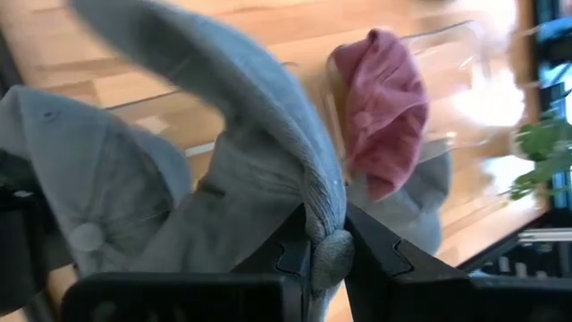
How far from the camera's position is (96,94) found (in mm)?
315

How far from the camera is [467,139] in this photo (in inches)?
22.61

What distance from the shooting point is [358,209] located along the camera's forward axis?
0.306 ft

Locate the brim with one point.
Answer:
(206, 72)

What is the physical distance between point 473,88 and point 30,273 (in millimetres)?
700

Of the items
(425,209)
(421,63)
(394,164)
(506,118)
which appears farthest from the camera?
(506,118)

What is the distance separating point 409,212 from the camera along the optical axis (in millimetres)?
433

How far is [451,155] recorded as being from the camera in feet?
1.836

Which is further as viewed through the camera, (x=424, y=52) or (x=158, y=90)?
(x=424, y=52)

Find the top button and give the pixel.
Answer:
(87, 237)

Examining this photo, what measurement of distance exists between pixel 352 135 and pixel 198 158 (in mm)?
191

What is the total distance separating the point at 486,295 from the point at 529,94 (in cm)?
81.9

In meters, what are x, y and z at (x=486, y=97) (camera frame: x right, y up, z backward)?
(0.406, 0.137, -0.588)

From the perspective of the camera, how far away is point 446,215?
56.8 cm

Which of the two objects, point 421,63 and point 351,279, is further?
point 421,63

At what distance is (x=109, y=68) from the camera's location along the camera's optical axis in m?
0.318

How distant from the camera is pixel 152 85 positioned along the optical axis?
33.6cm

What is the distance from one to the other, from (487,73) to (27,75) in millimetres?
737

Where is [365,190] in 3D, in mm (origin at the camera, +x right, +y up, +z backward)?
(92, -31, -344)
